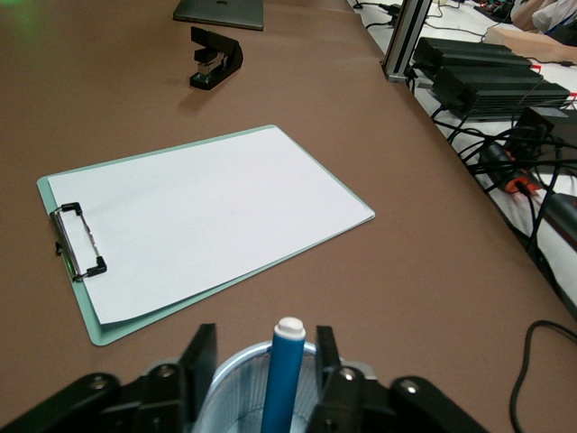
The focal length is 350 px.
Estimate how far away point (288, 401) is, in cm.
15.8
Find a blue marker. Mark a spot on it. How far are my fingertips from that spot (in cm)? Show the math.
Where the fingertips would meet: pixel (267, 345), depth ≈ 16.4 cm
Blue marker: pixel (284, 373), depth ≈ 15.6 cm
Ahead = object depth - fingertip depth = 15.6 - 16.4 = -0.8 cm
Right of the fingertips ≈ 0.8 cm
Down from the fingertips ≈ 1.0 cm
Straight-line distance = √(ahead² + right² + down²) = √((-0.8)² + 0.8² + 1.0²) = 1.5 cm
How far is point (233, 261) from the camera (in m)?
0.330
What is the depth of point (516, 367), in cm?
29.7
